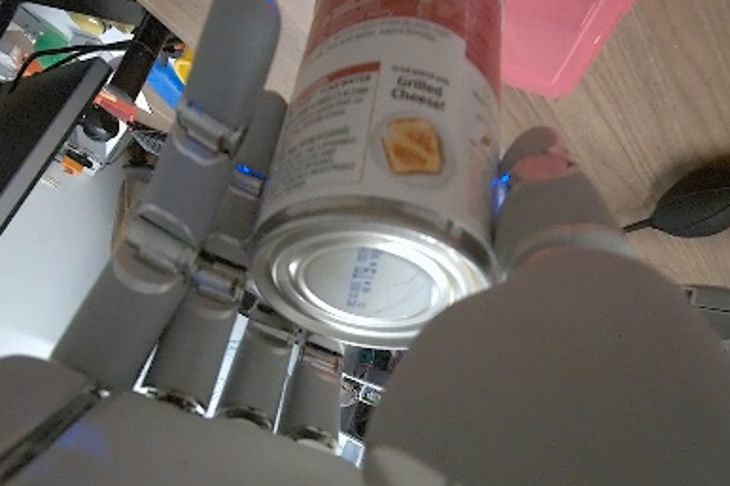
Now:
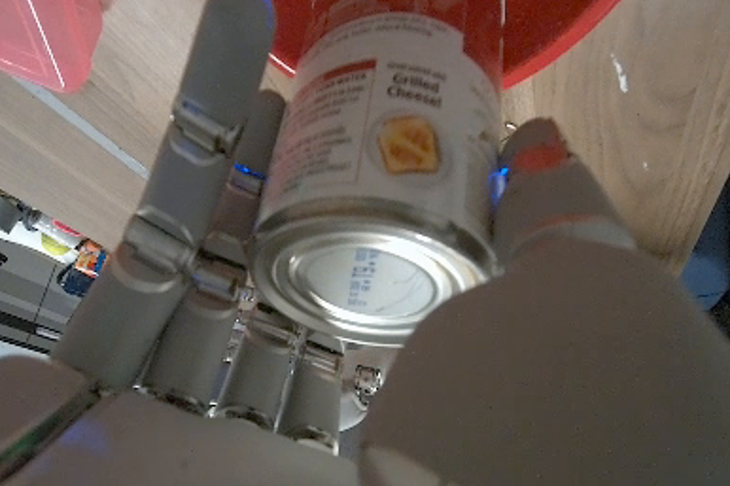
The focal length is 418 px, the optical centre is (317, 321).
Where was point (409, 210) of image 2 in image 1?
moved
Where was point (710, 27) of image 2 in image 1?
out of view
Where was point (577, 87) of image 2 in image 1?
out of view
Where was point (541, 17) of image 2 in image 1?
out of view
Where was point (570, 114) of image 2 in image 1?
out of view
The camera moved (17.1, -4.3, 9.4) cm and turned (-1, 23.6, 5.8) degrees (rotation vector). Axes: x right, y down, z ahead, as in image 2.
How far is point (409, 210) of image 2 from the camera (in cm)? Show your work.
Match in image 1: it moved, so can't triangulate
Estimated depth ≈ 8.6 cm
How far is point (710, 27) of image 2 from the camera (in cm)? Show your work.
Match in image 1: out of view, so can't triangulate
Estimated depth ≈ 19.7 cm
